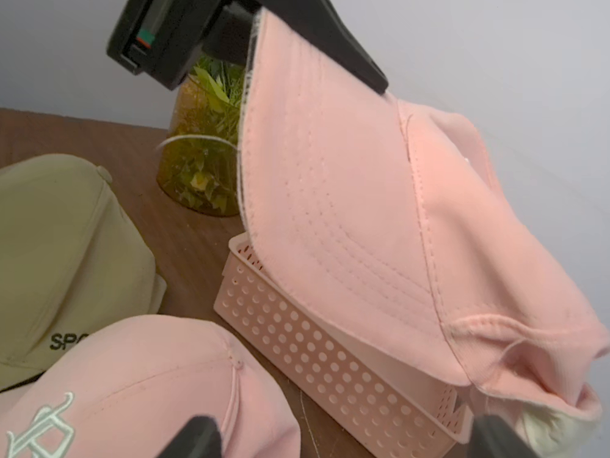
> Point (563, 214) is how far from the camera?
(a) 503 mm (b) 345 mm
(a)
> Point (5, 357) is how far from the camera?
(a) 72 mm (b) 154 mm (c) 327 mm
(c)
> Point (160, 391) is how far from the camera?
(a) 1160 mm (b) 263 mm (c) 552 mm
(b)
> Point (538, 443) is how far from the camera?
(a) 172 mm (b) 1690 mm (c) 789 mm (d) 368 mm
(a)
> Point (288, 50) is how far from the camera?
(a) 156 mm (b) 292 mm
(a)
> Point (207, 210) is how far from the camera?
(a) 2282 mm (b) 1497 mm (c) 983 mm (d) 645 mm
(d)
